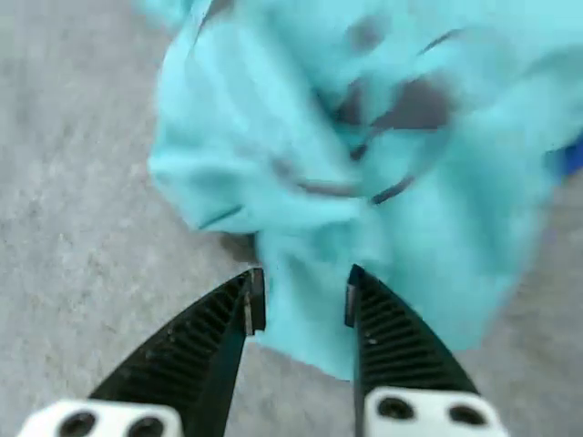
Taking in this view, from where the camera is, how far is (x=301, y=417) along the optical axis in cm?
21.4

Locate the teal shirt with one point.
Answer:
(364, 137)

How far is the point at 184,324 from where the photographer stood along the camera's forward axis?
0.101m

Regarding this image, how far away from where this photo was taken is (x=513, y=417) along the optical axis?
0.209 meters

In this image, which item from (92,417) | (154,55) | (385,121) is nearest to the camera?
(92,417)

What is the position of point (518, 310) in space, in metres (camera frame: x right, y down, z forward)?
(0.121, 0.050, 0.211)

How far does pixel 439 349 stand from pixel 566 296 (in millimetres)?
163

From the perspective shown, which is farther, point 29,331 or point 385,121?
point 29,331

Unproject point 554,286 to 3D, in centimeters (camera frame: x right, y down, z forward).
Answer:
(13.9, 3.7, 21.0)

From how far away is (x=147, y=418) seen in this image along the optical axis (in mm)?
71

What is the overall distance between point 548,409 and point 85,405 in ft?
0.757

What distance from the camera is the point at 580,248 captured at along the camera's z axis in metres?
0.209

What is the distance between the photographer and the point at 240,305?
0.378 ft

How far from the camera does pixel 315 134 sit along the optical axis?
0.399 feet

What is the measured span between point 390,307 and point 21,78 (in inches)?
8.53

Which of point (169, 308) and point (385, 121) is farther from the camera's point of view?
point (169, 308)

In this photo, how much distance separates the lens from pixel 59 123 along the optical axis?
215 millimetres

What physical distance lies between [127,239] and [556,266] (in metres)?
0.218
